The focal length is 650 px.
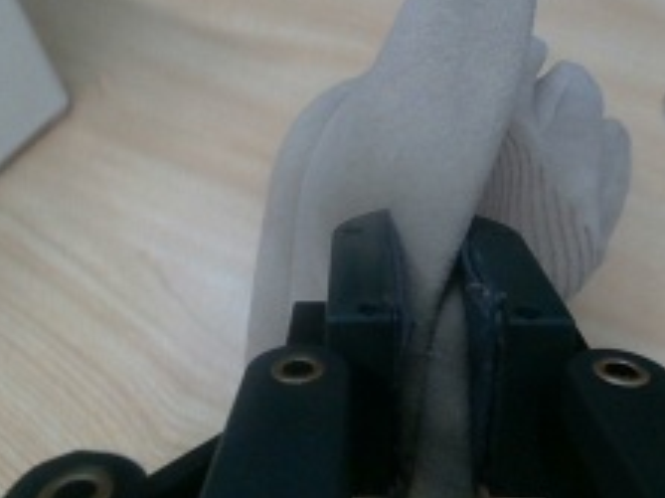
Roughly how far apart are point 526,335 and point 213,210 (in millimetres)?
174

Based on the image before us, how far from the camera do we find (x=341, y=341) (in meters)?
0.08

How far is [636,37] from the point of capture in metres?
0.28

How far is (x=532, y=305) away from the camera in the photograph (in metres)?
0.08

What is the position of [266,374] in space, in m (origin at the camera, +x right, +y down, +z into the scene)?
(-0.007, 0.014, 0.071)

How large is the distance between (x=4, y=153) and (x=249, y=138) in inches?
3.61

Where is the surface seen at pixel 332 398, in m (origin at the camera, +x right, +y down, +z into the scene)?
(0.000, 0.015, 0.067)

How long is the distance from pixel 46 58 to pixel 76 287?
94 mm

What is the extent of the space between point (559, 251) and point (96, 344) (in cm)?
14.3

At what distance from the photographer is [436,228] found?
0.343 ft

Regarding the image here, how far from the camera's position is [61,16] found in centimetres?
30.7

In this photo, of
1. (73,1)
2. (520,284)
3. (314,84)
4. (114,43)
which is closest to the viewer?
(520,284)

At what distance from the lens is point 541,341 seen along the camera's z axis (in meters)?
0.07

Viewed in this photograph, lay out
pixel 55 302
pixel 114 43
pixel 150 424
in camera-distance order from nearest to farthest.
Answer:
pixel 150 424
pixel 55 302
pixel 114 43

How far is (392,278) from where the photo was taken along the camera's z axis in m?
0.09

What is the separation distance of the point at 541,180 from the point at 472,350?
0.205 ft

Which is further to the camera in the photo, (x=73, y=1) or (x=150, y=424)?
(x=73, y=1)

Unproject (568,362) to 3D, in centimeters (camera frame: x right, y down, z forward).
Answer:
(2.7, 1.3, 7.3)

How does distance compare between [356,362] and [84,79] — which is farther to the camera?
[84,79]

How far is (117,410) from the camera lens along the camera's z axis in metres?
0.19

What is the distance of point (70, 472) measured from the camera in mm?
61

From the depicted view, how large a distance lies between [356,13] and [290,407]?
263mm
